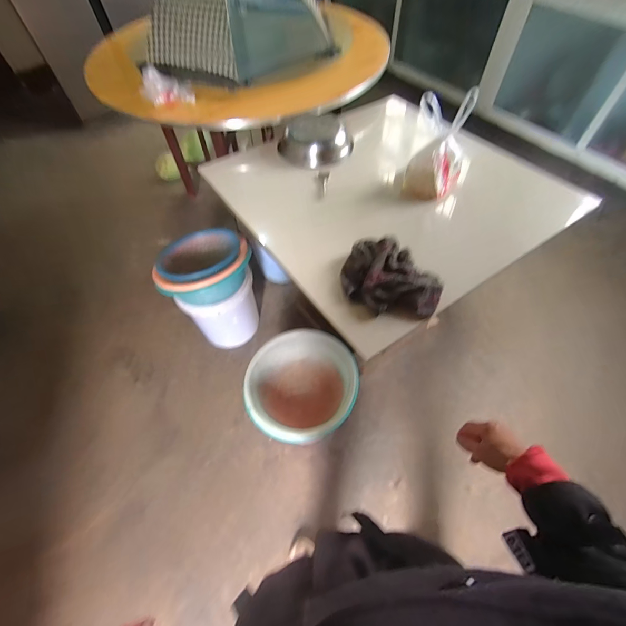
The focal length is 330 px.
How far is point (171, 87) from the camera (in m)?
0.998
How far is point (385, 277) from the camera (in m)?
0.664
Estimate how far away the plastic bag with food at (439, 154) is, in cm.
84.2
